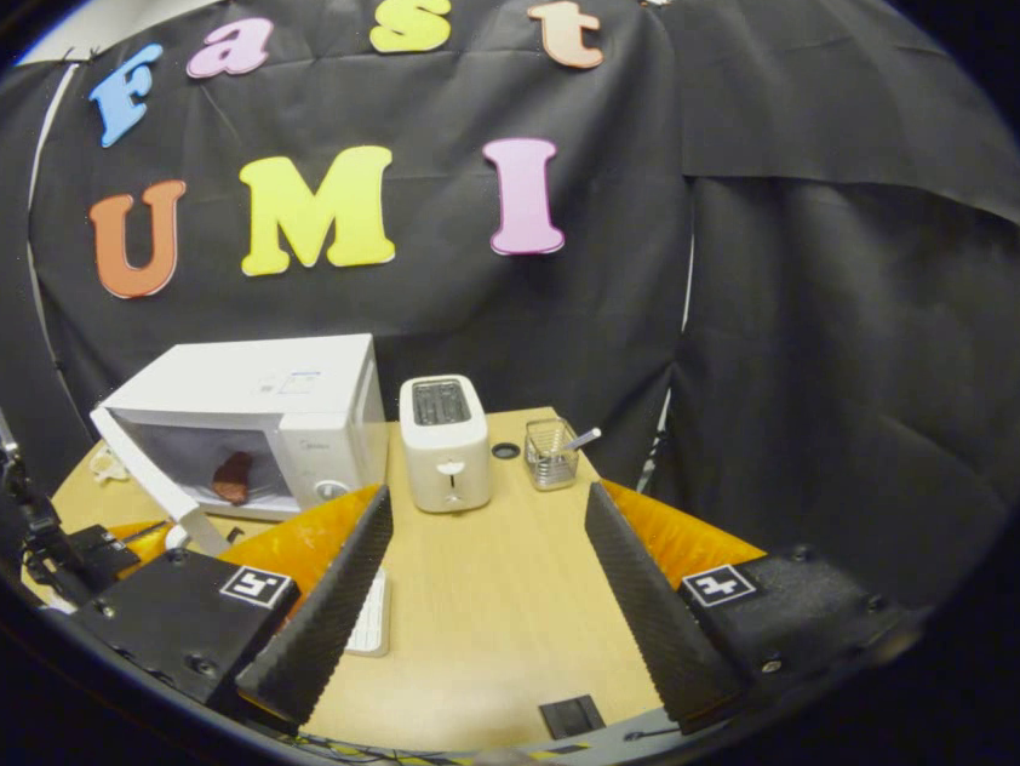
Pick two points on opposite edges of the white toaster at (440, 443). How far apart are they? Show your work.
Actual span ≈ 11.5 cm
Edges: (405, 448), (487, 438)
Apparent span = √((487 − 405)² + (448 − 438)²) = 83 px
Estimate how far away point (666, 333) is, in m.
0.953
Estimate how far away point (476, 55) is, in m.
0.692
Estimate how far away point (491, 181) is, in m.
0.799
